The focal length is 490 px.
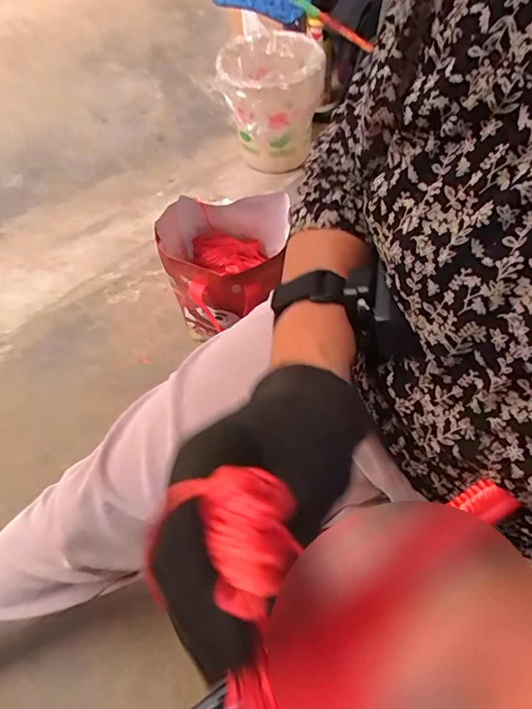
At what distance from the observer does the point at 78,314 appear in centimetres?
97.9

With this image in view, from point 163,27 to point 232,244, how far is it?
0.730 m

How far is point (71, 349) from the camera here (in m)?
0.946

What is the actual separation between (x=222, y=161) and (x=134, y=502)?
87.1 centimetres

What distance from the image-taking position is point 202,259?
0.831 meters

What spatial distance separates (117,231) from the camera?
1.052m

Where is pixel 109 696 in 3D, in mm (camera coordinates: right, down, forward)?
(-217, 475, 680)

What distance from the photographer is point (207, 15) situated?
1.212 m

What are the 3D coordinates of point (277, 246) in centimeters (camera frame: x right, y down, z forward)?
(2.0, -19.3, 87.4)

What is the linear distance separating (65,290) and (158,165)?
35.2 cm

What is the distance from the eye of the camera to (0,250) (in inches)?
42.27

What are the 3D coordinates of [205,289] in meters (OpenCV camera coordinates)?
(-0.091, -0.098, 0.734)

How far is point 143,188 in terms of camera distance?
42.98 inches

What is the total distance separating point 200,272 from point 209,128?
58.3 centimetres

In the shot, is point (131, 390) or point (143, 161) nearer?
point (131, 390)

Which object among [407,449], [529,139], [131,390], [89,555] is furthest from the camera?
[131,390]

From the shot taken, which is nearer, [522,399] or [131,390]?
[522,399]

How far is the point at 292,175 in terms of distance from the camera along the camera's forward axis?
3.460 feet

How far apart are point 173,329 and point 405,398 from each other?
0.678m

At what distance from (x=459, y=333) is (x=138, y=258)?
0.876 meters

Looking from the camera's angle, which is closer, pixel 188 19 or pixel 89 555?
pixel 89 555

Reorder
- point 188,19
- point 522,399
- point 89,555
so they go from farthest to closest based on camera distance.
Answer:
point 188,19 → point 89,555 → point 522,399

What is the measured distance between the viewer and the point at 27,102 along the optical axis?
1281 millimetres
